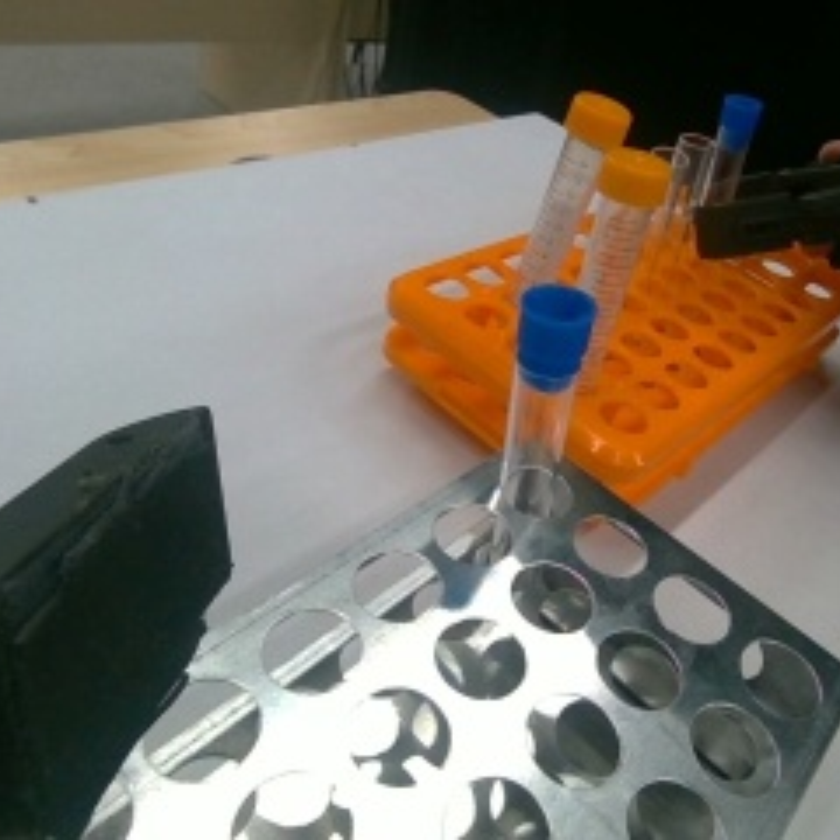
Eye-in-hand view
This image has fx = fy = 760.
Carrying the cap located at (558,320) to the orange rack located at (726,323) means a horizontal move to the right in the frame.
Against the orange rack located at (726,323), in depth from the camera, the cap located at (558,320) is closer.
